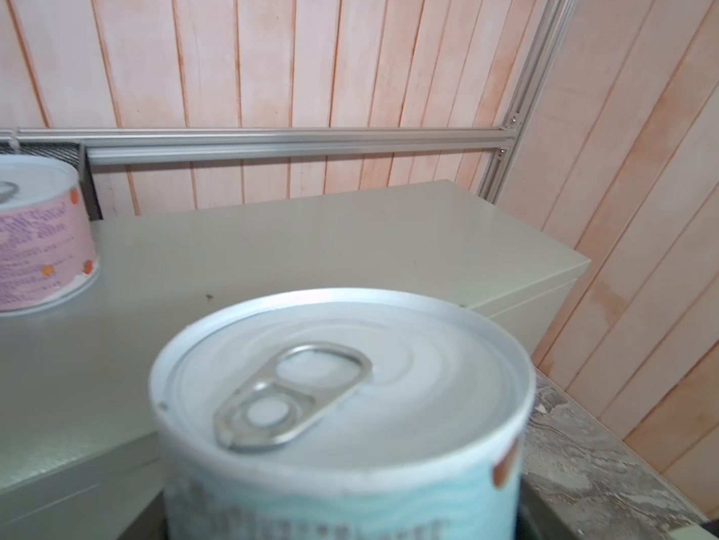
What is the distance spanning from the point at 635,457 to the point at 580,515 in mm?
238

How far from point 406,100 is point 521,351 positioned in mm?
577

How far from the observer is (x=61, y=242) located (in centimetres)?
18.7

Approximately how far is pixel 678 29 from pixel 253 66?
62.0cm

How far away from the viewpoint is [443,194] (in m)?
0.449

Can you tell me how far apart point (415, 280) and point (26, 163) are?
0.275 m

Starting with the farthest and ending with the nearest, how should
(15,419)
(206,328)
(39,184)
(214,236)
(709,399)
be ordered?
(709,399)
(214,236)
(39,184)
(15,419)
(206,328)

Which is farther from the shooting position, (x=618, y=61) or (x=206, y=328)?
(x=618, y=61)

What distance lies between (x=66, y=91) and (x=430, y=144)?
512 millimetres

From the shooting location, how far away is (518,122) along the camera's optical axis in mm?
713

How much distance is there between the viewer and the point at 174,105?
1.321 ft

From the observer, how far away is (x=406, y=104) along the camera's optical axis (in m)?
0.588

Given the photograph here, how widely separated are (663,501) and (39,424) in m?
0.795

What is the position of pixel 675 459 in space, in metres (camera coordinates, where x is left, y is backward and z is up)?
(-0.558, -0.634, -0.313)

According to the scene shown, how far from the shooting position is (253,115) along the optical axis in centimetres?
46.1

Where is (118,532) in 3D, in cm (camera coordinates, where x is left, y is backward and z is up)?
(13.1, -17.9, -13.3)

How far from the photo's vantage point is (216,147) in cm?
41.9

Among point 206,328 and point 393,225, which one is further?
point 393,225

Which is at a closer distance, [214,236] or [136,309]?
[136,309]

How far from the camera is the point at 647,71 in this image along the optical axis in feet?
1.861

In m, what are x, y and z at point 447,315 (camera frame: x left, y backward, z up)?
(-0.025, -0.099, -0.012)

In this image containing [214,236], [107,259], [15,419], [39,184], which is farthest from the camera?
[214,236]

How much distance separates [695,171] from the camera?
0.547 metres
